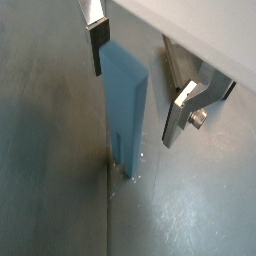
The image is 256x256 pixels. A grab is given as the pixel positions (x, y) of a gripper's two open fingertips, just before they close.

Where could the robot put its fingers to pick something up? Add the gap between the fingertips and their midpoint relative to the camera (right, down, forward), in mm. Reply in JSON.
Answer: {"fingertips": [[92, 67], [160, 133]], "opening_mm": 82, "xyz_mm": [-2, -20, 139]}

